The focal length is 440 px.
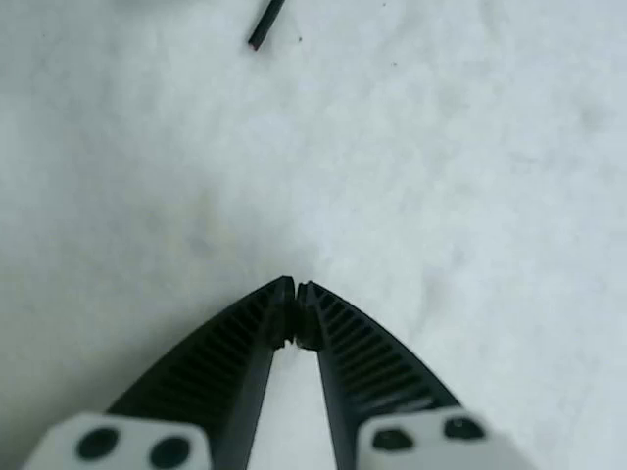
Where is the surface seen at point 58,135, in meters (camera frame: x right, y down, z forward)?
(-0.073, -0.027, 0.131)

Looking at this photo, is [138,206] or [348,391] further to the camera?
[138,206]

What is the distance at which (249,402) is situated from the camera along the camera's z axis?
0.308ft

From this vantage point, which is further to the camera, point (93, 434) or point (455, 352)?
point (455, 352)

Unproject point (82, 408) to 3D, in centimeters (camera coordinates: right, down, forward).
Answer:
(-6.3, 5.1, 12.6)

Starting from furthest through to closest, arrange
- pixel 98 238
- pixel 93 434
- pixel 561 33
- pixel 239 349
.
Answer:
pixel 561 33, pixel 98 238, pixel 239 349, pixel 93 434

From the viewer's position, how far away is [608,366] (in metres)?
0.143

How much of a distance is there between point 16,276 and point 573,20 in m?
0.195

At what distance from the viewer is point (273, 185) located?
0.137 meters

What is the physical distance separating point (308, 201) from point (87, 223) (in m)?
0.065

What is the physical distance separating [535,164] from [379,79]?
0.058m

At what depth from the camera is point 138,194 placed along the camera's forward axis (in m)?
0.132

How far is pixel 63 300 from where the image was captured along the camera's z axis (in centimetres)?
12.7

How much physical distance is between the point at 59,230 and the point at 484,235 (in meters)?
0.129

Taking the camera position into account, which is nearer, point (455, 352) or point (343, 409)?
point (343, 409)

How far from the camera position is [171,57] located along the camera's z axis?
136 mm

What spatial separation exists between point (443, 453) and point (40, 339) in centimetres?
11.1

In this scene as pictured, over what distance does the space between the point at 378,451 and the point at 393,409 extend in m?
0.012

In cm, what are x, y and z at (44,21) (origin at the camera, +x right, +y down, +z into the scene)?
(-7.9, -6.2, 13.3)

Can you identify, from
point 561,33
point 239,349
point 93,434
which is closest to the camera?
point 93,434

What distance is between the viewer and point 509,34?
0.489ft

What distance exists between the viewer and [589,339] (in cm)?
14.3

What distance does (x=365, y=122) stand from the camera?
0.141 metres
